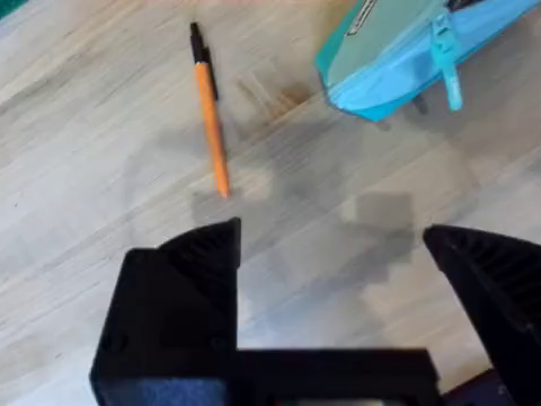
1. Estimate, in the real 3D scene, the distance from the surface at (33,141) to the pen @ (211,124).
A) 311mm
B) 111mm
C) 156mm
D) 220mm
C
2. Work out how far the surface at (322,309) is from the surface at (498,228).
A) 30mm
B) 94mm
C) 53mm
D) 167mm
D
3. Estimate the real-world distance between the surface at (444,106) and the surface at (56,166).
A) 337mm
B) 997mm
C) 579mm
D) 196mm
A
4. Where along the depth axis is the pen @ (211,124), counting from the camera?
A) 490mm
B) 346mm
B
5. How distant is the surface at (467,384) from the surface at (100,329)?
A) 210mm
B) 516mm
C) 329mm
C
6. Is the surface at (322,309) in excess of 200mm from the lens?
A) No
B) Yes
B
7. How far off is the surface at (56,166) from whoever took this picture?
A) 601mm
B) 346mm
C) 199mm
B
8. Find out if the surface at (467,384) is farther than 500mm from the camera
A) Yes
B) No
B
